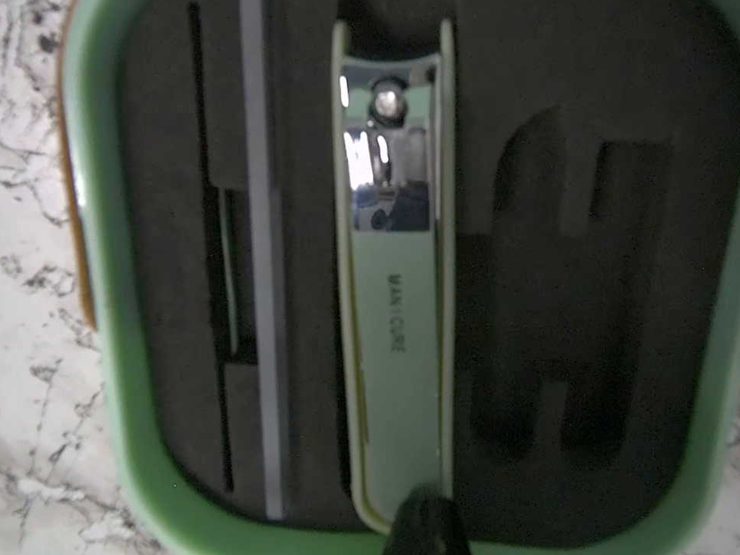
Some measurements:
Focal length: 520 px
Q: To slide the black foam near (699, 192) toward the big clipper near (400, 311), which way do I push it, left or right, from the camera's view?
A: left
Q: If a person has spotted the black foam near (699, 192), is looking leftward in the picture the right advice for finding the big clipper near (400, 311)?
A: yes
